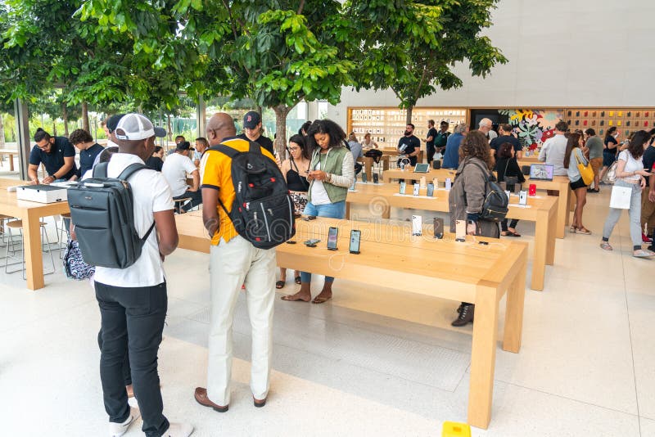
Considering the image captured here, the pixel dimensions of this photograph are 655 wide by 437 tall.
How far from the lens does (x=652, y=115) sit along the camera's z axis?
1244 centimetres

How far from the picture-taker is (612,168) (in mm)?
5961

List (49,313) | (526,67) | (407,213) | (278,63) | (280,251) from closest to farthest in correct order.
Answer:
(280,251) → (49,313) → (278,63) → (407,213) → (526,67)

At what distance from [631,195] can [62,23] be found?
22.8 feet

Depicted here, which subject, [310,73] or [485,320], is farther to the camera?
[310,73]

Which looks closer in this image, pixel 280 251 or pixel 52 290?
pixel 280 251

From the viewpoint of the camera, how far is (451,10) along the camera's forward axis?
8.96 m

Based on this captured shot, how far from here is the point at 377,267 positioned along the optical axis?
2.61 meters

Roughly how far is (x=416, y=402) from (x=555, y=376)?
0.92 m

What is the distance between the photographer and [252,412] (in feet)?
8.20

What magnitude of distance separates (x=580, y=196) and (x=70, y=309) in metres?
6.39

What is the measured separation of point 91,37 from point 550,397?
6.05 m

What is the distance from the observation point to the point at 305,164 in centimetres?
430

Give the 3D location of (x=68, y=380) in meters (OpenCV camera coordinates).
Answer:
(-1.48, 0.93, 2.80)

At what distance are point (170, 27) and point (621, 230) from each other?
6.59 metres

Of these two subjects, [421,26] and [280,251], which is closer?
[280,251]

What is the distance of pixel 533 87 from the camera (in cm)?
1344

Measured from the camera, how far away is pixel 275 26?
4.42m

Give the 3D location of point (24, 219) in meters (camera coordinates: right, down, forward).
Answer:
(-2.71, 0.01, 4.39)

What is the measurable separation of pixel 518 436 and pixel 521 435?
2 cm

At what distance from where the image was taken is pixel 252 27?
4.74 meters

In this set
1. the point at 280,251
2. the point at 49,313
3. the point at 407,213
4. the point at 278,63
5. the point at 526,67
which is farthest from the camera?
the point at 526,67

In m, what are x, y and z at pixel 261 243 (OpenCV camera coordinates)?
(-0.30, 0.11, 2.23)
